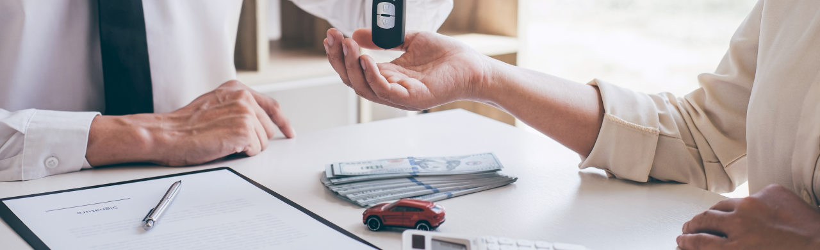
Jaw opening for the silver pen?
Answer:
0.4 inches
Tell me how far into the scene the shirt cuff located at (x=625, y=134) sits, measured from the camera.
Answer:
32.7 inches
